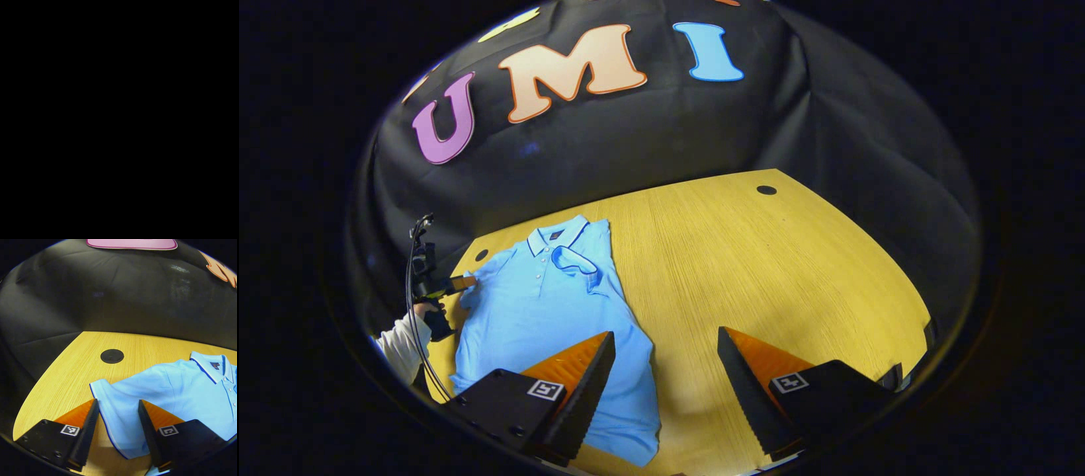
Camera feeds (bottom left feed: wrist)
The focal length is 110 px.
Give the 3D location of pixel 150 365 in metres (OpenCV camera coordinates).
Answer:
(0.069, 0.019, 0.217)

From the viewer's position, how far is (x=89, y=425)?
0.080 m

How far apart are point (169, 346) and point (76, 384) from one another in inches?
10.06

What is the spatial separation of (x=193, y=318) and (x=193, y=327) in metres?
0.036

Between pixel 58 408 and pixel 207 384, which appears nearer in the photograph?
pixel 58 408

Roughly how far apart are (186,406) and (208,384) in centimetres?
9.1

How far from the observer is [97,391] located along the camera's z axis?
0.155 m

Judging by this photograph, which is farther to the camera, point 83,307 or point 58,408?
point 83,307

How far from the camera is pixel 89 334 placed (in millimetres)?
316

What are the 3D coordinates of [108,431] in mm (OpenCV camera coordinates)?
(-14, 112, 108)

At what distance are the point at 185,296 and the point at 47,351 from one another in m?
0.518

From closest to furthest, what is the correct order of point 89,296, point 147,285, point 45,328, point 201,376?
point 201,376, point 147,285, point 89,296, point 45,328

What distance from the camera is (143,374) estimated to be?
0.625 ft

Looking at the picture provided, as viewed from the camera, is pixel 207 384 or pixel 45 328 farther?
pixel 45 328

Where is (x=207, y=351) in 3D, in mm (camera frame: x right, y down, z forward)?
(300, -26, 259)

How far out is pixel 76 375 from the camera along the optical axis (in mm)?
186

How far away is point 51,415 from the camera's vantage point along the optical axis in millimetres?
113

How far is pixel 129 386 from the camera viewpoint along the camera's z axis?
171 mm

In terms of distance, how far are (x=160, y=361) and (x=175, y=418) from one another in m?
0.164

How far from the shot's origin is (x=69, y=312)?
0.285 m

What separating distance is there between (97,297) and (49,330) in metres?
0.208

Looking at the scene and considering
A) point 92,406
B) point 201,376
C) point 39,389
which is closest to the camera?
point 92,406

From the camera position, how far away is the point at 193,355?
23.3 centimetres
